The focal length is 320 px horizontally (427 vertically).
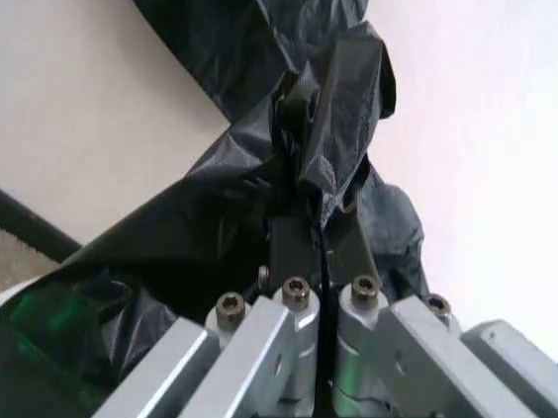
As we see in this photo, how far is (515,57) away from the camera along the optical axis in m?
0.600

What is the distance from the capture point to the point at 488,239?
876 millimetres

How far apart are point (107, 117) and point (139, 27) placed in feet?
0.405

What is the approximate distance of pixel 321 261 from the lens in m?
0.106

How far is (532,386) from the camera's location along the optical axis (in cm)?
6.2

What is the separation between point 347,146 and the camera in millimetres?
119

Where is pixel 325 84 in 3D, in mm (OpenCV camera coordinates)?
(19, -37, 127)

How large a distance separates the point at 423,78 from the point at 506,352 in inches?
23.48

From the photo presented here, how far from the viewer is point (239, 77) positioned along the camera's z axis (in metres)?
0.469

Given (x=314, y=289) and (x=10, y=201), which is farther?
(x=10, y=201)

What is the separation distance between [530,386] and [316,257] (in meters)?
0.060

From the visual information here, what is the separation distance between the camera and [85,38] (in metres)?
0.437

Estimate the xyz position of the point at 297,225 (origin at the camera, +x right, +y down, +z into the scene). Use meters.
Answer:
(0.007, 0.005, 0.119)

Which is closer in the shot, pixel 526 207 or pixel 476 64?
pixel 476 64

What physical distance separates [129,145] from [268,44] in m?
0.265

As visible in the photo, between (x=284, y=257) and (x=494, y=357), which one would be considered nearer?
(x=494, y=357)

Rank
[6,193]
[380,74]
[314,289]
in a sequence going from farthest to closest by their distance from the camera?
[6,193]
[380,74]
[314,289]

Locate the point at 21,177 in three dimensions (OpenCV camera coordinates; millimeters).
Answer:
(-417, -39, 515)

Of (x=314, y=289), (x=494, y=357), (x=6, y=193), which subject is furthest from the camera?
(x=6, y=193)

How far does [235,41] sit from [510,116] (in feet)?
1.982

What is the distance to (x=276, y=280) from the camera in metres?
0.099

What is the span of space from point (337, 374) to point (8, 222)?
25.75 inches

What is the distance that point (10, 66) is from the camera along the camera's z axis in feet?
1.427
